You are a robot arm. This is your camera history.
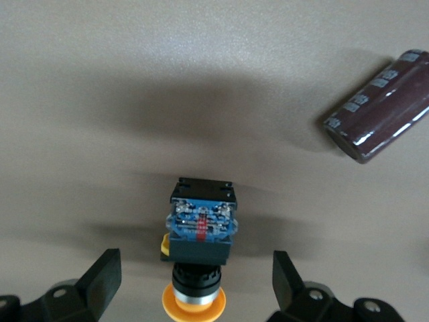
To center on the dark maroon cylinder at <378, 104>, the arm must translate right.
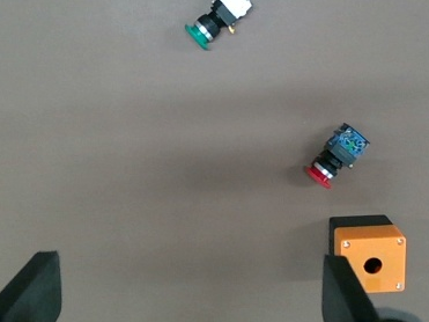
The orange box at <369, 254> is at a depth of 53 cm.
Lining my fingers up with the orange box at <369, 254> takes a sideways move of 19 cm right.
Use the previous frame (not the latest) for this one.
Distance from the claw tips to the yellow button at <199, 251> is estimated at 3 cm.
